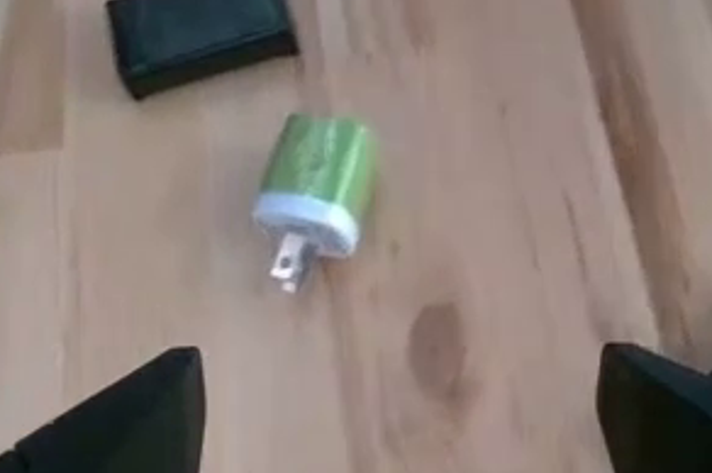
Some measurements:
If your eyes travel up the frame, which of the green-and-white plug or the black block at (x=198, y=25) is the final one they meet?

The black block

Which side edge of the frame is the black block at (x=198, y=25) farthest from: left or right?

Right

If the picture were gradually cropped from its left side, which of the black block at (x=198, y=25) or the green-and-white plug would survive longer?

The green-and-white plug

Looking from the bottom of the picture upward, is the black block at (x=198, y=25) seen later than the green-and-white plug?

Yes

